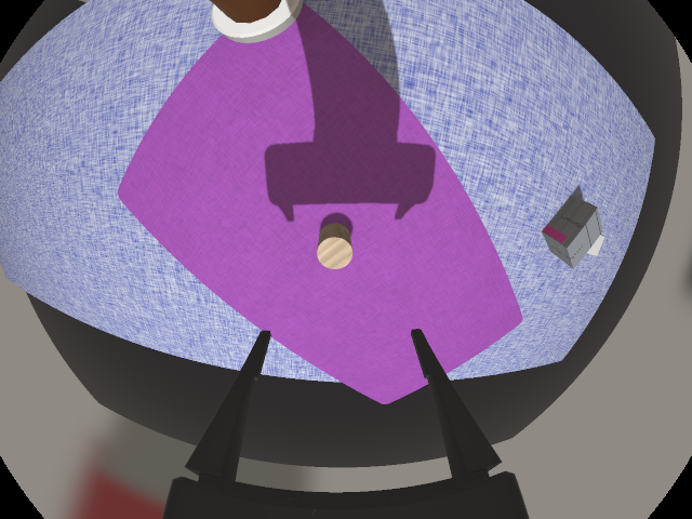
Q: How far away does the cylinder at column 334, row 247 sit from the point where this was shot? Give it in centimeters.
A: Depth: 23.0 centimeters.
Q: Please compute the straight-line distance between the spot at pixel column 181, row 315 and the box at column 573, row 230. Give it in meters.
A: My estimate is 0.570 meters.
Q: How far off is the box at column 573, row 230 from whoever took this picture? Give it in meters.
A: It's about 0.225 meters away.
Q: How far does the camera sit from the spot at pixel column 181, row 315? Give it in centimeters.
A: Roughly 31.4 centimeters from the viewpoint.
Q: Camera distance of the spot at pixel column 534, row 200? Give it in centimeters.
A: The camera is 25.4 centimeters from the spot at pixel column 534, row 200.
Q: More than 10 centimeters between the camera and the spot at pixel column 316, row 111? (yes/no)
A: yes
